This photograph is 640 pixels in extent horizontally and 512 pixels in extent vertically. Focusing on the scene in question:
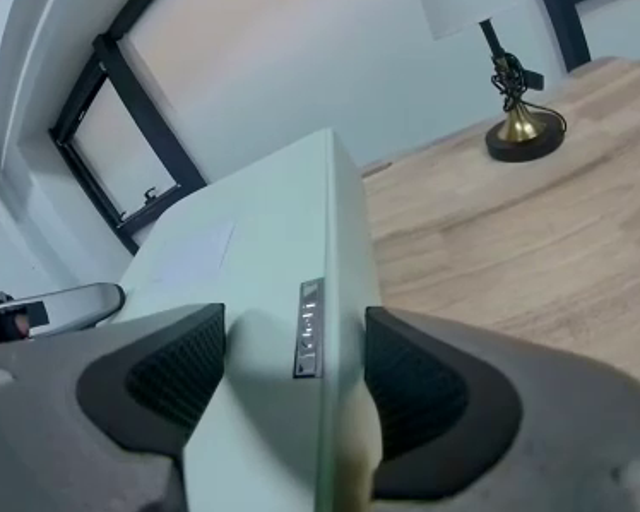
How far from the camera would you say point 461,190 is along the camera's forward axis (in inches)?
13.97

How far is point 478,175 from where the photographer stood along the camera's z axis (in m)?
0.355

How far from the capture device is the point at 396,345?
3.23 inches

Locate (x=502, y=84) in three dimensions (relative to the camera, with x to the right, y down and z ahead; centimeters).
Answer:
(27.6, -22.9, 28.3)

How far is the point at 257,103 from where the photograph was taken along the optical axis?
0.844m

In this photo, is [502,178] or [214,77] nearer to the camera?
[502,178]

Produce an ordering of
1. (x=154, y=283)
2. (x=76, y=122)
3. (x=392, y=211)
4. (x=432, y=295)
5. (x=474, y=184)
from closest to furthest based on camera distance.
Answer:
(x=154, y=283), (x=432, y=295), (x=474, y=184), (x=392, y=211), (x=76, y=122)

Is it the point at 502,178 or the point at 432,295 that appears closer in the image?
the point at 432,295

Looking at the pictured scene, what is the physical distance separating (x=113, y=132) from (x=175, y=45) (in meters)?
0.656

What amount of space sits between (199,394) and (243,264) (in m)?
0.062

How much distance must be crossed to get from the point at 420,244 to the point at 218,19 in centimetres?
101.4

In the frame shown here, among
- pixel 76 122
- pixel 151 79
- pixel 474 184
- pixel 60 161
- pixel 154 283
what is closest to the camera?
pixel 154 283

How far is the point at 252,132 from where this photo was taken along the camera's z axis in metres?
0.932

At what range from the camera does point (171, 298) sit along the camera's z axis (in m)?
0.136

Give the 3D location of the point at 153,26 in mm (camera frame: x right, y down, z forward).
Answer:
(-703, -915, 667)

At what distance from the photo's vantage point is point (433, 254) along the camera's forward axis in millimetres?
307

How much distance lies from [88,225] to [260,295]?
192.1 centimetres

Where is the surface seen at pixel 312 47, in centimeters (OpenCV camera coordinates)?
(-1.5, -68.6, 67.7)

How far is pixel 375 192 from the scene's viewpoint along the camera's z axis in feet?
1.603

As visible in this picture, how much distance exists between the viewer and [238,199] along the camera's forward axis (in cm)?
15.4

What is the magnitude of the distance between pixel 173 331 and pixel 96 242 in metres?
1.922

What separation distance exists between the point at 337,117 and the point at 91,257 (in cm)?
170.9

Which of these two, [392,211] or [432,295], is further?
[392,211]
